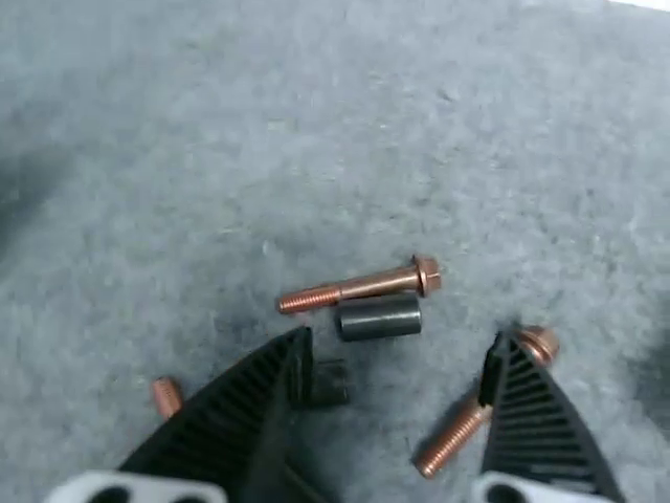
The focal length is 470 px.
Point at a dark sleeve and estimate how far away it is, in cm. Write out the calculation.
Pixel: (379, 318)
Edges: (337, 322), (420, 312)
Apparent size = sqrt((420 - 337)**2 + (322 - 312)**2) = 84 px
Physical size ~ 3.5 cm
Depth = focal length * physical size / apparent size = 470 * 3.5 / 84 = 19.6 cm
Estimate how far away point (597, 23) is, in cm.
34.0
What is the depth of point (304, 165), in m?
0.265
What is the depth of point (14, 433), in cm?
18.3
